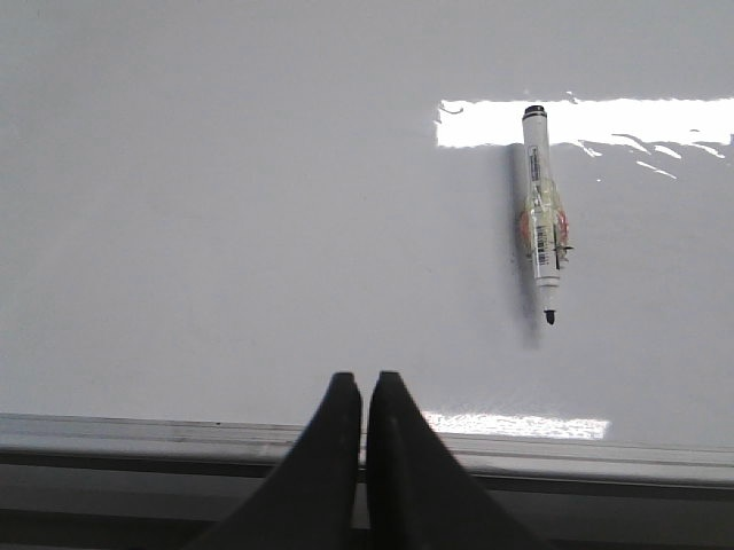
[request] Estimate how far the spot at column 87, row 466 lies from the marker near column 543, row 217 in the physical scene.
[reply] 29.2 cm
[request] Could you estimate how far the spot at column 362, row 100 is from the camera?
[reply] 38.8 cm
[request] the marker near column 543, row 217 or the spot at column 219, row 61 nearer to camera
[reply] the marker near column 543, row 217
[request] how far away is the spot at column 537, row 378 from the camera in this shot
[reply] 32.7 cm
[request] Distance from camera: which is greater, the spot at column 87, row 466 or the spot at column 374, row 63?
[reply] the spot at column 374, row 63
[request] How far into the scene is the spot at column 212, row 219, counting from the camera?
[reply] 35.6 cm
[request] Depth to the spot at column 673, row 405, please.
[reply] 32.4 cm
